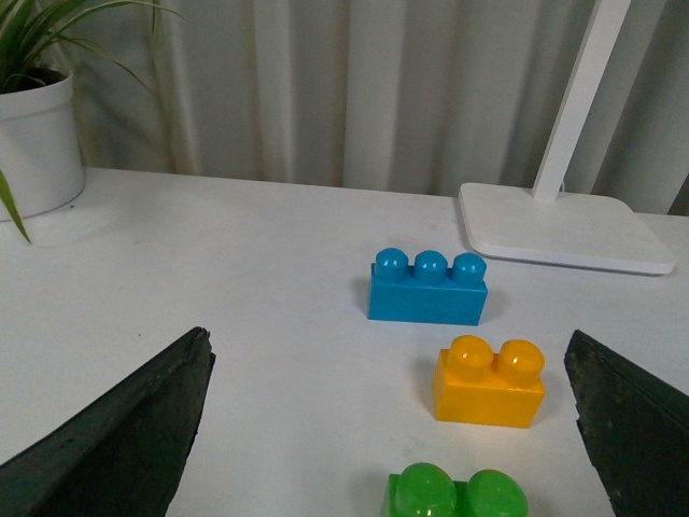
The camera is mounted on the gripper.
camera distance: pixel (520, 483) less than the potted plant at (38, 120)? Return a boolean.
True
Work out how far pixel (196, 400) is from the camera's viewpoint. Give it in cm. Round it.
Looks like 9 cm.
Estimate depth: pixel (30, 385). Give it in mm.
It's 304 mm away.
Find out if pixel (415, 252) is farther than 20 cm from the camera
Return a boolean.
True
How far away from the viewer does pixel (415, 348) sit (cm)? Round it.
The camera is 35 cm from pixel (415, 348).
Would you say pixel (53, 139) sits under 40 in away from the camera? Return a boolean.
True
